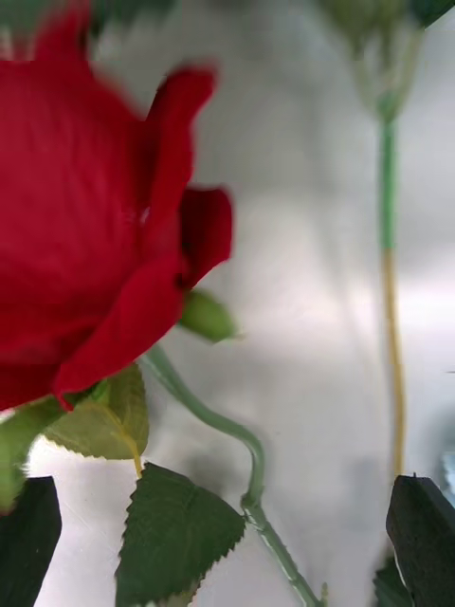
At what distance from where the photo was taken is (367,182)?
5.10 inches

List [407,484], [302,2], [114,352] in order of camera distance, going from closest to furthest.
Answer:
[114,352]
[407,484]
[302,2]

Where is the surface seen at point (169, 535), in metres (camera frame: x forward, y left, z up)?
(0.088, 0.013, -0.055)

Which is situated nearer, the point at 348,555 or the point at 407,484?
the point at 407,484

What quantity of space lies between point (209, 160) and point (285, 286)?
0.164 ft

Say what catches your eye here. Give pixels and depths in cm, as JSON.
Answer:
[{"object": "deep-red artificial rose", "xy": [89, 219], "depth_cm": 6.1}]

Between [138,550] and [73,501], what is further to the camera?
[73,501]

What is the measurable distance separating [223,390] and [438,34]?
0.143 metres

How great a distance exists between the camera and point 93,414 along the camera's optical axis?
12.8 centimetres

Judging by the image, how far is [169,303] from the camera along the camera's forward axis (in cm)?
6.2

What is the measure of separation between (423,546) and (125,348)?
0.081m

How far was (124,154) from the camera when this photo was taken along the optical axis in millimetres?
65

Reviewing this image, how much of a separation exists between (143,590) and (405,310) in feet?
0.390

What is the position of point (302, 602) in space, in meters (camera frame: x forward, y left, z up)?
(0.152, -0.032, -0.124)

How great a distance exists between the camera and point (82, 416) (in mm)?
127

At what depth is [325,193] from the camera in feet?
0.421

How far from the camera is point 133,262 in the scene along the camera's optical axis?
0.067 meters

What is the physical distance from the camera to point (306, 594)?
0.493 feet
